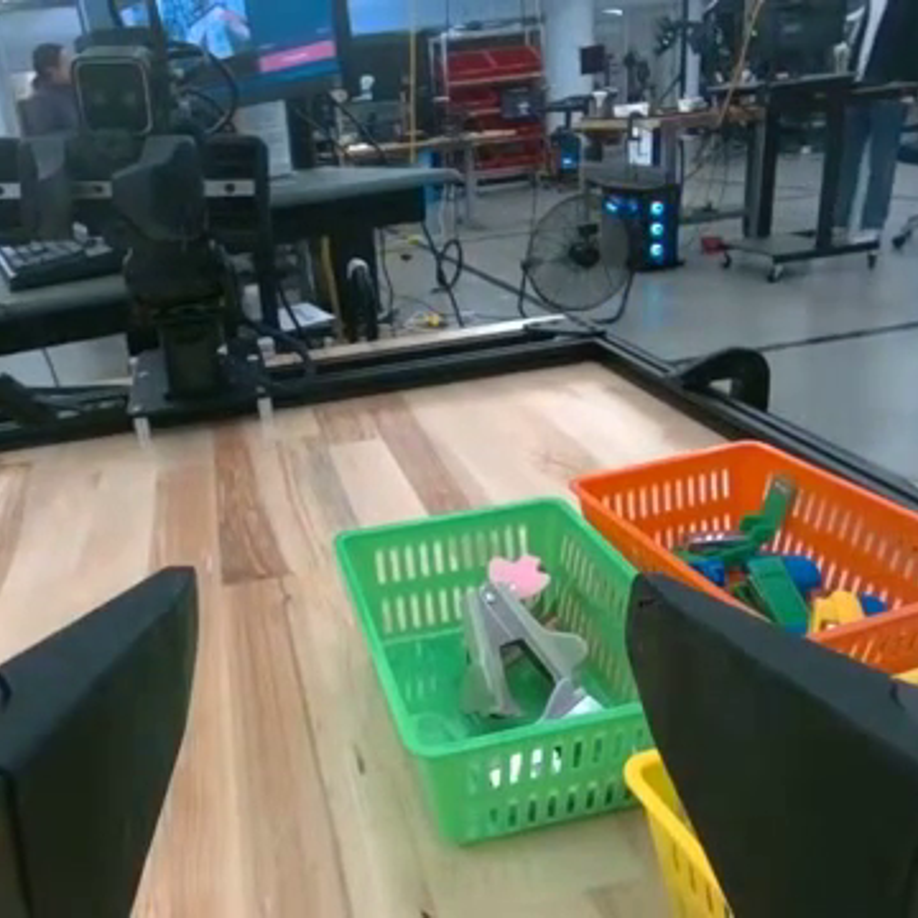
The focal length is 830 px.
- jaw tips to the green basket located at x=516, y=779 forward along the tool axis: 5 inches
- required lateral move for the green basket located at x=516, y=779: right
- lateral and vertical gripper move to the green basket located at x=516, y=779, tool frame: right: 2 inches; down: 6 inches
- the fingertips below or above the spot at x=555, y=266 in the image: below
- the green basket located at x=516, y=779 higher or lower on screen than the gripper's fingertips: lower
